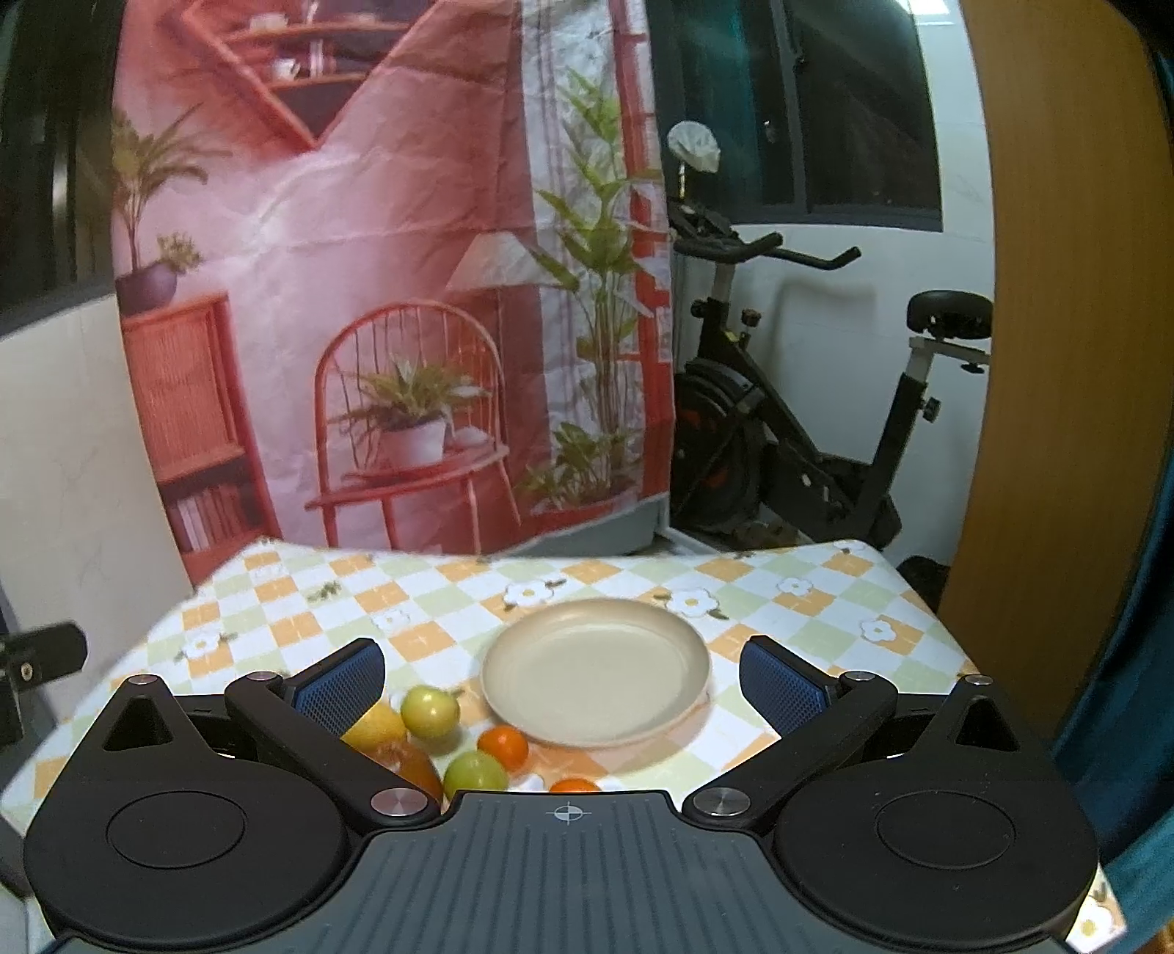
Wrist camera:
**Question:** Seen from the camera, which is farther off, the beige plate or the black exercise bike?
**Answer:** The black exercise bike.

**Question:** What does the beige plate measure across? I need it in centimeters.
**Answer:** 19.2 cm

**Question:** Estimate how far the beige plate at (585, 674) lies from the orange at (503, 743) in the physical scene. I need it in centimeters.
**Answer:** Approximately 12.2 cm.

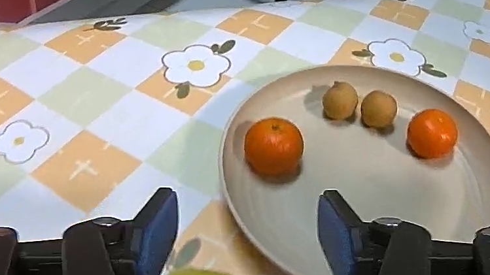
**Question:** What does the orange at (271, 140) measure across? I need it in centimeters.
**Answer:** 3.7 cm

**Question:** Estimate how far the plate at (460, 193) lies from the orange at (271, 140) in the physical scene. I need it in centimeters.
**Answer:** Approximately 13.8 cm.

